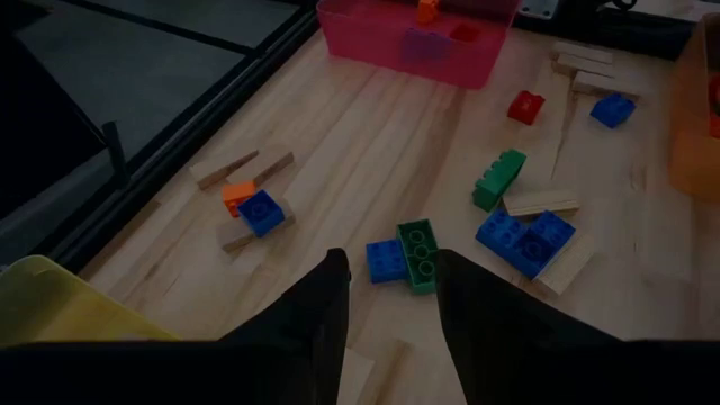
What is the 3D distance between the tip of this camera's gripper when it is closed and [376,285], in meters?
0.23

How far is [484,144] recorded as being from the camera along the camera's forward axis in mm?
427

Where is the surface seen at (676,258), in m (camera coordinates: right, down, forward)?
(0.294, 0.049, 0.337)

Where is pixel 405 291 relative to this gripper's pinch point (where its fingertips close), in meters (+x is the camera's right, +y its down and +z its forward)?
(0.029, 0.059, 0.220)

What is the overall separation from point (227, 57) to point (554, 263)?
2.10 metres

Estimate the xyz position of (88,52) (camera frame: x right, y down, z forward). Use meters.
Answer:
(-1.587, -0.890, 2.087)

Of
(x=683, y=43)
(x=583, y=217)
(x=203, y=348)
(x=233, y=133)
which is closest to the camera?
(x=203, y=348)

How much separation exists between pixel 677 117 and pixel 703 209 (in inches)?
4.70

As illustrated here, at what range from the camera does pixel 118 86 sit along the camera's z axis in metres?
1.90

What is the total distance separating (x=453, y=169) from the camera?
0.41 meters

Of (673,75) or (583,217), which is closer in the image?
(583,217)

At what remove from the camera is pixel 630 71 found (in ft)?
1.62

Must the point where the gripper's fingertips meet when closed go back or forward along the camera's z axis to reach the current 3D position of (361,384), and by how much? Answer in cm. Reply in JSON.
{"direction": "forward", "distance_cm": 17.8}

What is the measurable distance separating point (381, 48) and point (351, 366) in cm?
39.8

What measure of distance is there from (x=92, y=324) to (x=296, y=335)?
35.6 centimetres

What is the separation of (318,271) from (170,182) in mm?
386

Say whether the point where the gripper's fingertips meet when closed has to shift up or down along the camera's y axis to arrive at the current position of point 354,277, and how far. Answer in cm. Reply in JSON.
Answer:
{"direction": "down", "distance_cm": 4.7}

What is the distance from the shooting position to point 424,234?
34.6 cm

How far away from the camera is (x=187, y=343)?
3.6 centimetres

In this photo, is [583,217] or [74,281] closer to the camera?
[74,281]

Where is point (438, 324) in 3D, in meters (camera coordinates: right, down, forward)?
(0.065, 0.102, 0.311)

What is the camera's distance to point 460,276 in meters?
0.09

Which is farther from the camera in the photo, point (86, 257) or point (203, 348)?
point (86, 257)

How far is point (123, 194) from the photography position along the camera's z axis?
1.263 ft

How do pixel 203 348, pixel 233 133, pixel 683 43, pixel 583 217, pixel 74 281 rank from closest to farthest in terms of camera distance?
pixel 203 348, pixel 74 281, pixel 583 217, pixel 233 133, pixel 683 43

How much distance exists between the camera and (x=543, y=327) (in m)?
0.06

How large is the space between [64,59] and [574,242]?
2705 mm
